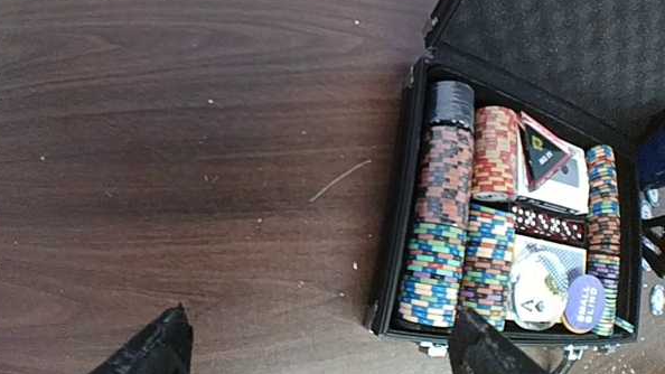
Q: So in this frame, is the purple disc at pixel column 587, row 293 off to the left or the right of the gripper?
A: Right
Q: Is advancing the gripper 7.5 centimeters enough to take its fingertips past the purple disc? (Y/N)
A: N
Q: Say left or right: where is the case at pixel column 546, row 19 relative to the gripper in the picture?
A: Right
